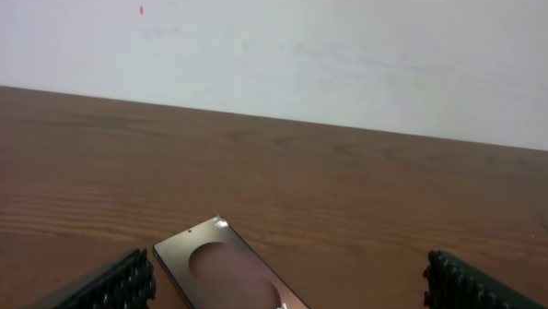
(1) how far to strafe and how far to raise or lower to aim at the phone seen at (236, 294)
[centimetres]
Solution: Left by 5.2 cm, then down by 14.9 cm.
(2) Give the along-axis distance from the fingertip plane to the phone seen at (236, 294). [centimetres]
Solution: Roughly 11.3 cm.
